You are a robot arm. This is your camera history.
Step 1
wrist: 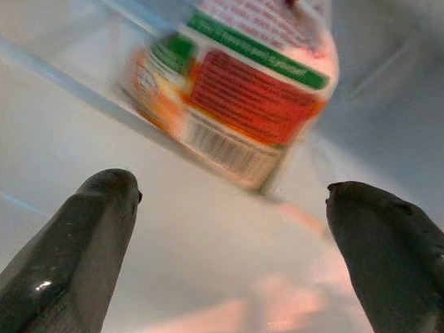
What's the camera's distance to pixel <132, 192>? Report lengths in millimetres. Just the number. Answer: 97
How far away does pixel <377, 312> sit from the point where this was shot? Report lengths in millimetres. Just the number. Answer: 79
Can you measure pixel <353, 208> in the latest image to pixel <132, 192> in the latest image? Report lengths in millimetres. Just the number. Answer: 63
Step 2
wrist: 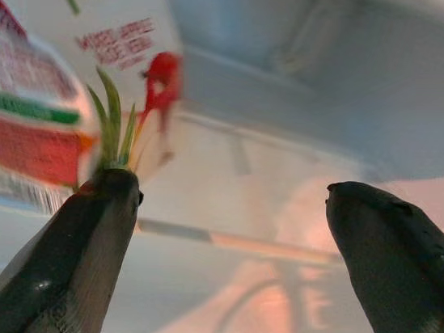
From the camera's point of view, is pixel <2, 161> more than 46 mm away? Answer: yes
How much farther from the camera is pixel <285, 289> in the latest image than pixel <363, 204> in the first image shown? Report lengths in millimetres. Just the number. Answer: 154
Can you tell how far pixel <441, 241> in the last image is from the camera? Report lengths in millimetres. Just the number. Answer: 70
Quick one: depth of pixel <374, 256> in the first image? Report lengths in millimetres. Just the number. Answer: 80
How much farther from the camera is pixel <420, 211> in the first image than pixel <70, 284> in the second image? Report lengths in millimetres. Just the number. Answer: 20
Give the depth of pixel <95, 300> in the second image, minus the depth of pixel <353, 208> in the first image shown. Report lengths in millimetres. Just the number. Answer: -20
